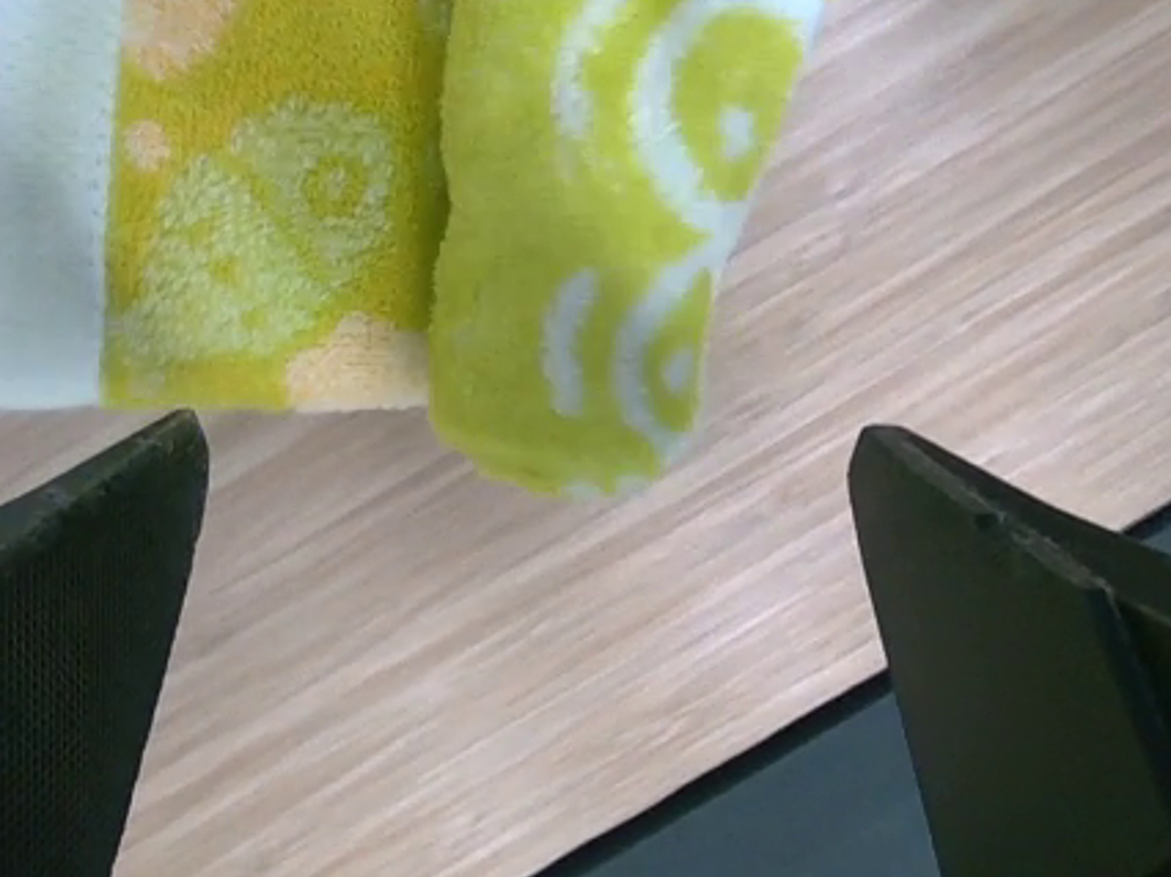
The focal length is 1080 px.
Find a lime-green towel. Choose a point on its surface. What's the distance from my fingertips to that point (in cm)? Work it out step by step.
Where the fingertips would meet: pixel (538, 449), depth ≈ 14.9 cm
Lime-green towel: pixel (636, 1), depth ≈ 14.3 cm
Forward = object depth − fingertip depth = 14.3 − 14.9 = -0.6 cm
Right of the fingertips ≈ 1.3 cm
Down from the fingertips ≈ -6.0 cm
Distance = √(forward² + right² + down²) = √((-0.6)² + 1.3² + (-6.0)²) = 6.2 cm
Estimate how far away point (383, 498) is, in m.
0.20
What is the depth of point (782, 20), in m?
0.15
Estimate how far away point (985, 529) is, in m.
0.11
